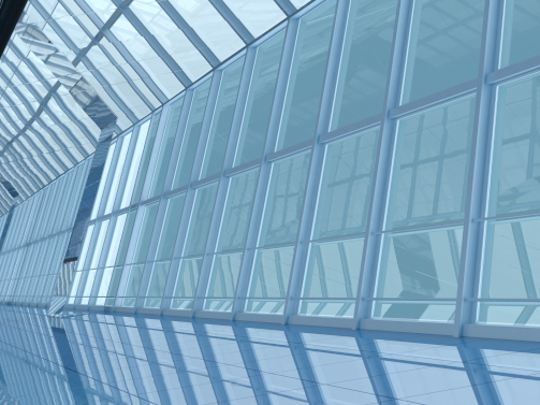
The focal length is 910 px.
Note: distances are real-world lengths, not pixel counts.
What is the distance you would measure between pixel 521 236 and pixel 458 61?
8050 mm

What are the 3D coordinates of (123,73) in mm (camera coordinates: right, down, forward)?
(-2537, -2189, 15901)

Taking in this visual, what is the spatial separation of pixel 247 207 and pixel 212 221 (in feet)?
55.2

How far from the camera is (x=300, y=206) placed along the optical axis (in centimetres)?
3333

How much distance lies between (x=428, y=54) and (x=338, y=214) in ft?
33.8

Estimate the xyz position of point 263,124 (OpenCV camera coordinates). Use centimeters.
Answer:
(-26, -290, 3485)

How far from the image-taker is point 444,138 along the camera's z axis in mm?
39458

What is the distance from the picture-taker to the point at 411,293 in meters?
36.4

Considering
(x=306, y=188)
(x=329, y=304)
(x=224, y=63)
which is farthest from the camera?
(x=329, y=304)

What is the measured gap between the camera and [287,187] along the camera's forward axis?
33.4 m

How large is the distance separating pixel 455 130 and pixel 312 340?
3172 cm

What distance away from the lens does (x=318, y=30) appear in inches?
1502

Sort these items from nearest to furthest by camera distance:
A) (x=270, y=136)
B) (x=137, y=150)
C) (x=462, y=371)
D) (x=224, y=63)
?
(x=462, y=371)
(x=270, y=136)
(x=224, y=63)
(x=137, y=150)

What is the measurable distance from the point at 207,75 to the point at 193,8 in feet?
22.6

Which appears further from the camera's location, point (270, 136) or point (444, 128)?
point (444, 128)

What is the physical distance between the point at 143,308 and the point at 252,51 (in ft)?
18.6

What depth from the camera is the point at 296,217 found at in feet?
109

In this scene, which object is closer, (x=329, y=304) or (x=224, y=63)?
(x=224, y=63)

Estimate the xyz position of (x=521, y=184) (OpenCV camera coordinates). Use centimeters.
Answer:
(1133, -79, 4196)

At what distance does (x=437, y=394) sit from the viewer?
5435 mm

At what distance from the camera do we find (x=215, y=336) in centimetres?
1125

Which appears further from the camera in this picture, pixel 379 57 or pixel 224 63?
pixel 379 57

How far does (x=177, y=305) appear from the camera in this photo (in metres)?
32.8
